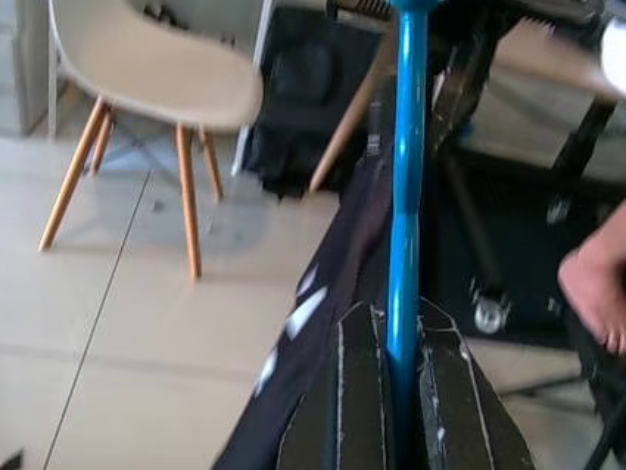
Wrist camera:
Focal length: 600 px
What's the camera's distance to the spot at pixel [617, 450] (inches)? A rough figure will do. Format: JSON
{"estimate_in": 32}
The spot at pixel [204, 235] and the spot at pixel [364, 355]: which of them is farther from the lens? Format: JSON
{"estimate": "spot at pixel [204, 235]"}
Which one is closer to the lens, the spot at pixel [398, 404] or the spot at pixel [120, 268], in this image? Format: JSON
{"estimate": "spot at pixel [398, 404]"}
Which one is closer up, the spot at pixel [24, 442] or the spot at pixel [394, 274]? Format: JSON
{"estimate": "spot at pixel [394, 274]"}
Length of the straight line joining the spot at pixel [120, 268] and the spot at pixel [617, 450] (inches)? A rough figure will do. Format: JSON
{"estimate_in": 37}
